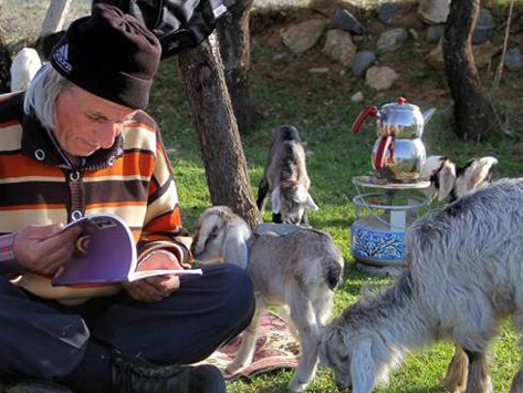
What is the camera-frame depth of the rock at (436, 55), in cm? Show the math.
Opposite edges: (437, 43), (437, 68)
Actual span parallel to the image plane ~ 38.6 cm
Span in the image = 68 - 43 = 25 px
Focal length ~ 760 px
Distance = focal length * actual span / span in the image = 760 * 38.6 / 25 = 1173.4 cm
